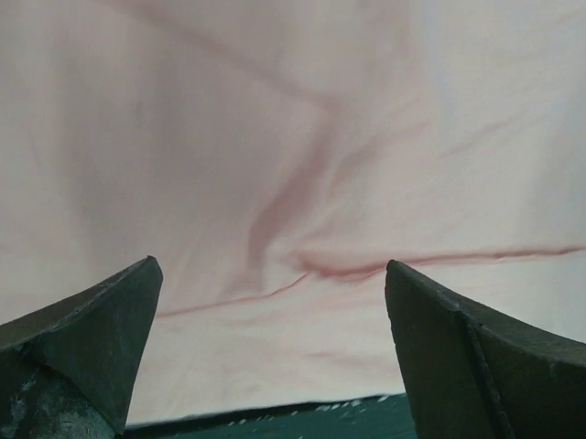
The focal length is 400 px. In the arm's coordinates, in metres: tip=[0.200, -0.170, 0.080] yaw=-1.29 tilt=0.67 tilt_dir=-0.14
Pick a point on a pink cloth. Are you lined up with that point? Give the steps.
Pink cloth: at (278, 142)
Spot straight below the gripper: (231, 222)
Offset right in the image ≈ 0.025 m
Offset up in the image ≈ 0.042 m
Image right, in the arm's axes = (cos(yaw), sin(yaw)) = (cos(-1.29), sin(-1.29)) = (0.277, -0.961)
Image up, in the arm's axes = (-sin(yaw), cos(yaw)) = (0.961, 0.277)
Move = offset right × image right + offset up × image up = 0.025 × (0.277, -0.961) + 0.042 × (0.961, 0.277) = (0.047, -0.012) m
Goal = tip + move = (0.200, -0.170) + (0.047, -0.012) = (0.247, -0.182) m
Distance to move = √(0.047² + (-0.012)²) = 0.049 m
Lined up (within 0.02 m)? 0.049 ≥ 0.02, so no
